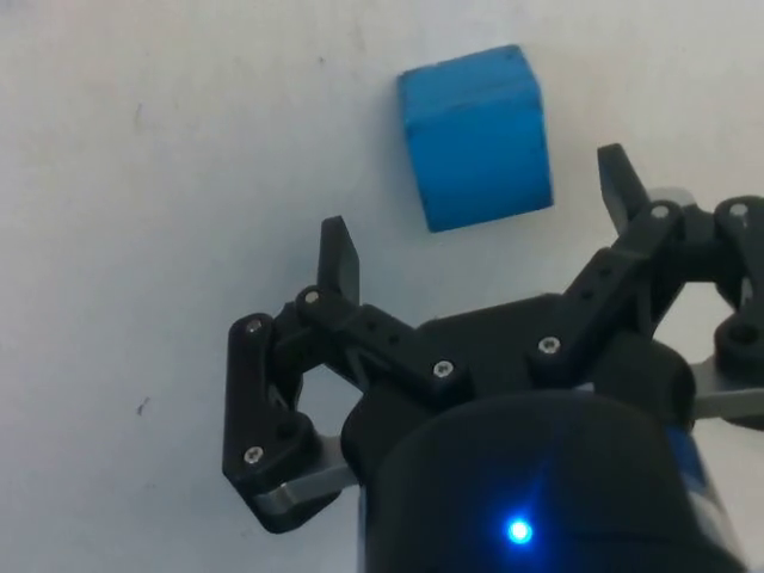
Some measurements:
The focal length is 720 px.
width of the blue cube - 49 millimeters
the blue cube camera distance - 261 millimeters
